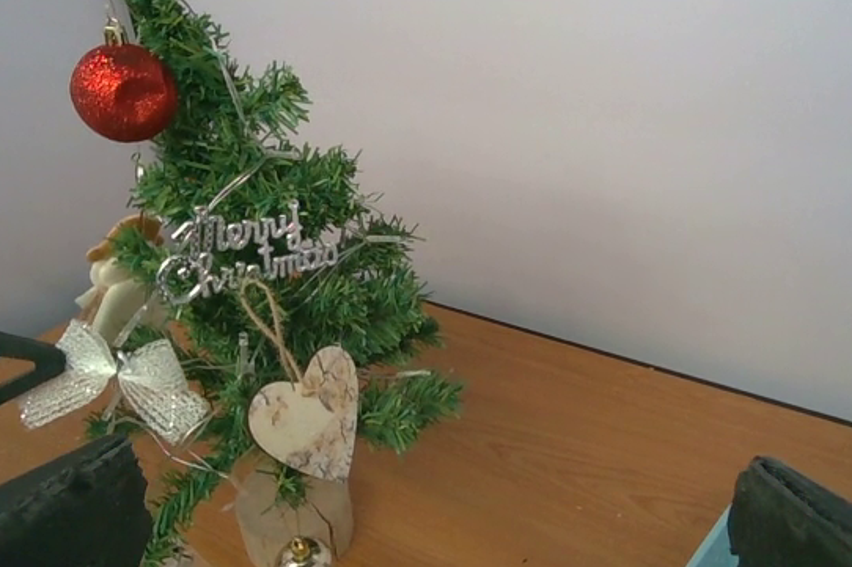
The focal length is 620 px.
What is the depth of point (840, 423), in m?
0.643
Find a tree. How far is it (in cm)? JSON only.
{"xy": [363, 303], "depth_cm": 38.5}
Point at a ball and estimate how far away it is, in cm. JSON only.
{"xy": [123, 91], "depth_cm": 29.7}
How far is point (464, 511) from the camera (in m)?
0.558
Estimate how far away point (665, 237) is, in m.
0.670
